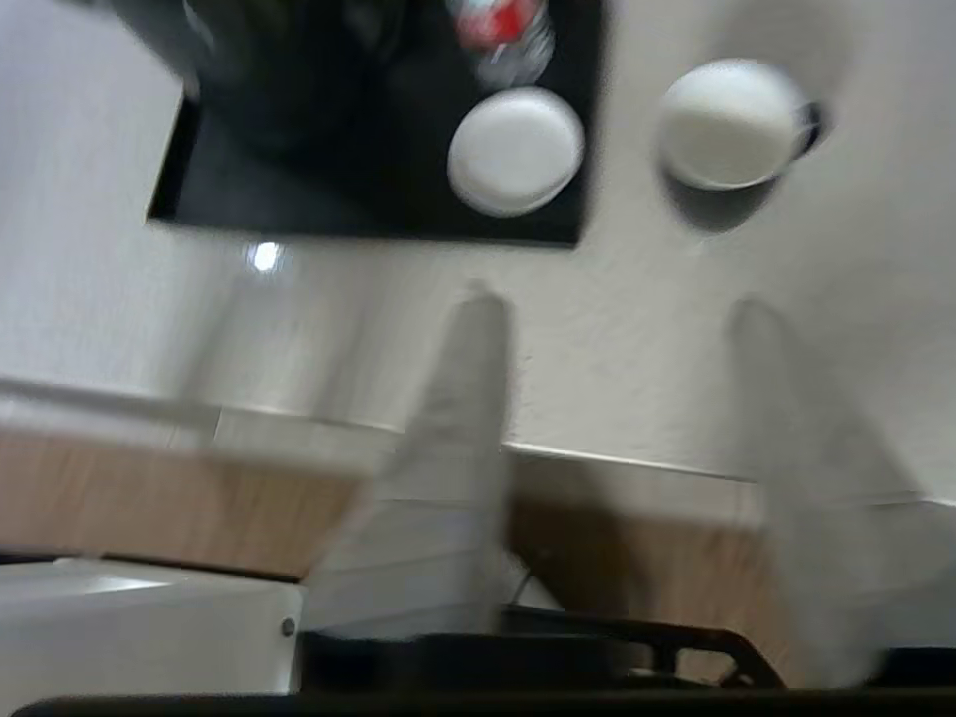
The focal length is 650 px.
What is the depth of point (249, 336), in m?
0.497
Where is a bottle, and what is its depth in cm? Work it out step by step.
Location: (513, 51)
Edges: (462, 45), (554, 45)
Span in the image = 554 - 462 = 92 px
Actual span ≈ 7.2 cm
Distance from the camera = focal length · actual span / span in the image = 650 · 7.2 / 92 = 50.9 cm
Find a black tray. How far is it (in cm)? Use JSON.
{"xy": [362, 188], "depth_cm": 51.9}
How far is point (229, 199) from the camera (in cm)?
52.5
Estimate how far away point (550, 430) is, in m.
0.462
